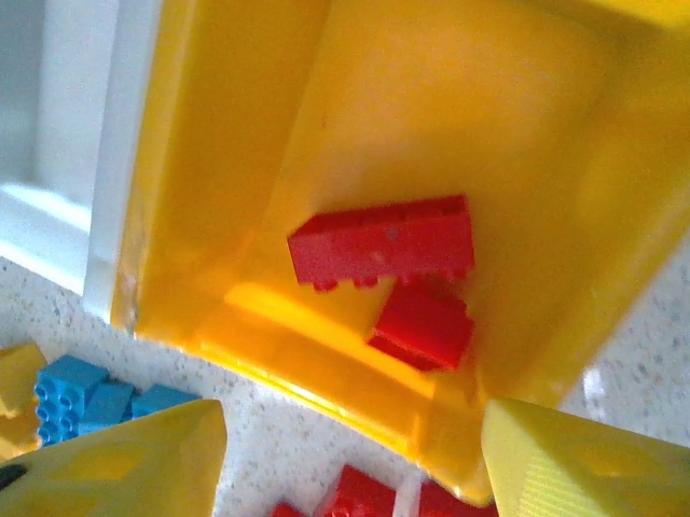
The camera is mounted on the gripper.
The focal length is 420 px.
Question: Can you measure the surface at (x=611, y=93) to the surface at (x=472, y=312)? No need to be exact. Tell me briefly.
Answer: Somewhere around 3 inches.

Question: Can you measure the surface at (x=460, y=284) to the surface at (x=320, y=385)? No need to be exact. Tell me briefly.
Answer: Somewhere around 3 inches.

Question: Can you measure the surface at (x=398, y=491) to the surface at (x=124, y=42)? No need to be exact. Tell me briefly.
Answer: Somewhere around 9 inches.

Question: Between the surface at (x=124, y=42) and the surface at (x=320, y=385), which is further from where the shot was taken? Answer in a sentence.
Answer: That's the surface at (x=320, y=385).

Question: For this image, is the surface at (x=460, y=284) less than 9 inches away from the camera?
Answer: yep

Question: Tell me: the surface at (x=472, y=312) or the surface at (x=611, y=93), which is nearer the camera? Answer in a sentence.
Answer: That's the surface at (x=611, y=93).

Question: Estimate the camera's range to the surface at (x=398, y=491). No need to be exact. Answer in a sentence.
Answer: It's 9 inches away.

